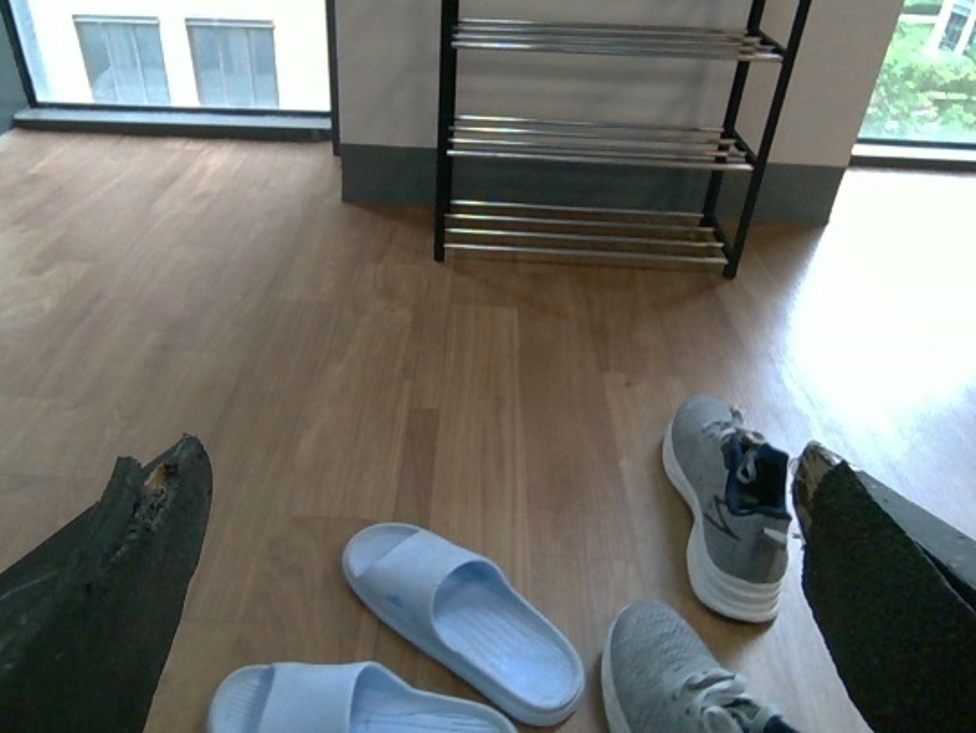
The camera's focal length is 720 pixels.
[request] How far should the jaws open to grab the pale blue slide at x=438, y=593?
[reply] That'd be about 87mm.
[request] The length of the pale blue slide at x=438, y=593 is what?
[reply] Approximately 242mm.
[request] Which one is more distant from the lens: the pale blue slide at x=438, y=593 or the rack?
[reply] The rack sits farther back.
